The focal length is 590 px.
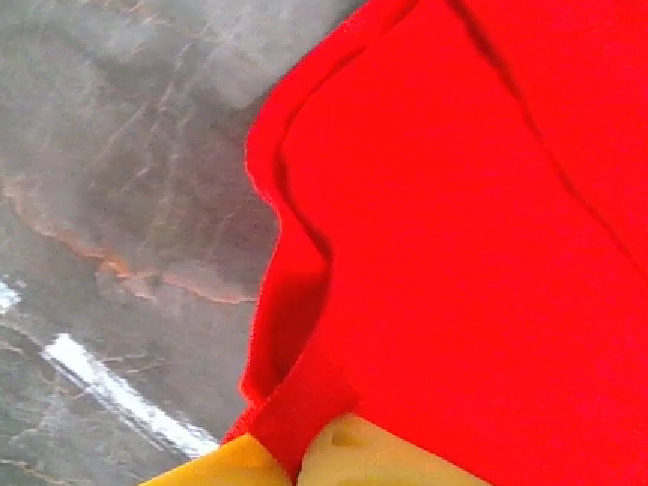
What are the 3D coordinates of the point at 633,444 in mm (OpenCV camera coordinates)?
(109, 71, 217)

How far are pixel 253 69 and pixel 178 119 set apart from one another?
0.026m

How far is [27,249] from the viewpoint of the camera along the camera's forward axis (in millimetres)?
166

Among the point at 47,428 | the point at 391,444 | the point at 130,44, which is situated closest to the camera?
the point at 391,444

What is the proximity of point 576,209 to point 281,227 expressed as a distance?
97 mm

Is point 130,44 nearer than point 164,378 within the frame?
Yes

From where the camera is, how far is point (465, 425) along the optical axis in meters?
0.198

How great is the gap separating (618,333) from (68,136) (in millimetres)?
188

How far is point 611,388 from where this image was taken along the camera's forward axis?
210 mm

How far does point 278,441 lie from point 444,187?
121 millimetres

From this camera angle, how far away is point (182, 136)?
16.9cm

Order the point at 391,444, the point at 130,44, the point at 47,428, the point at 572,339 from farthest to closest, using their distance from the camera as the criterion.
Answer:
the point at 572,339 → the point at 47,428 → the point at 130,44 → the point at 391,444

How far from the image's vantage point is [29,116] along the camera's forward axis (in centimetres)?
15.7

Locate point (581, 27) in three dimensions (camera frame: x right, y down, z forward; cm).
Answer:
(7.7, -6.5, 17.9)

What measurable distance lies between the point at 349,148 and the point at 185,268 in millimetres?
62

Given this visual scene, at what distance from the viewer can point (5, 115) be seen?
6.12 inches

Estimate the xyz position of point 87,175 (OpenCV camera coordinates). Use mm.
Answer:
(-68, -19, 165)

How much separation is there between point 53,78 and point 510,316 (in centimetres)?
15.7

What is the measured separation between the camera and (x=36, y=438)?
0.180 m

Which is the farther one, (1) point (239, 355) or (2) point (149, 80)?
(1) point (239, 355)

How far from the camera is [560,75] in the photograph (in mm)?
181

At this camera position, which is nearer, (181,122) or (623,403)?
(181,122)

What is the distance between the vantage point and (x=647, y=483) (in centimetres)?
22.2
